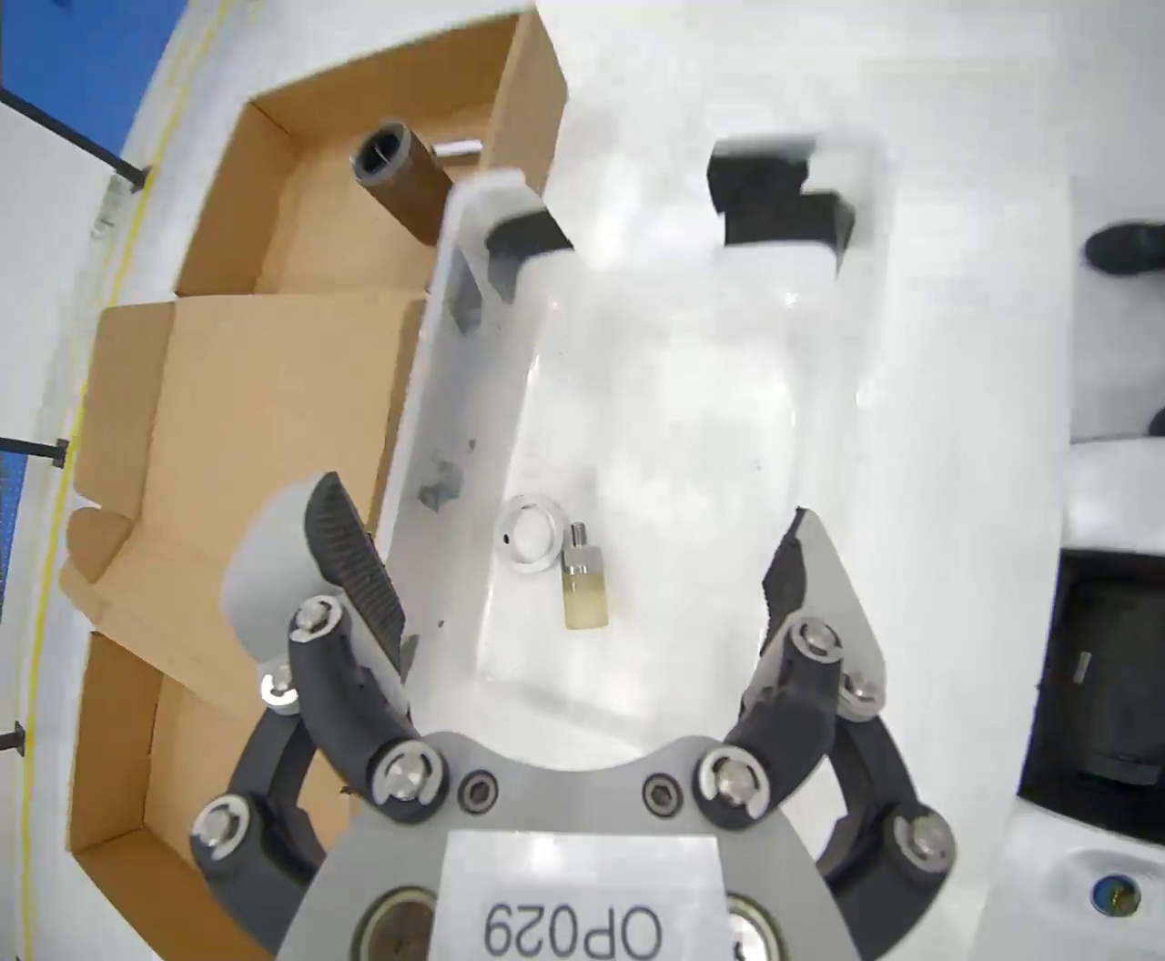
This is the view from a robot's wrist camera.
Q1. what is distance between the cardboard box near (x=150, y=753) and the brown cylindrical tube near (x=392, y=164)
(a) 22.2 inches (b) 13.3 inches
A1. a

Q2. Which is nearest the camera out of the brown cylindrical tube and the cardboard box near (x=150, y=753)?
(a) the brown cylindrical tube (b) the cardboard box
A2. a

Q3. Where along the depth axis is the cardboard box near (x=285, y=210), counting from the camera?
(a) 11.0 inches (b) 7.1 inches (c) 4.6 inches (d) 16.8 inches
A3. d

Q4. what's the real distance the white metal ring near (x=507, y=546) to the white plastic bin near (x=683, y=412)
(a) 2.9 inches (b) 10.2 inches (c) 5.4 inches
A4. c

